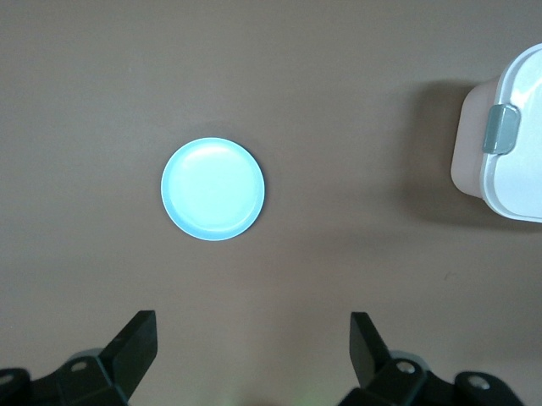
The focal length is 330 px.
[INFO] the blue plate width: 186 millimeters
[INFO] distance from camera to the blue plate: 601 millimeters
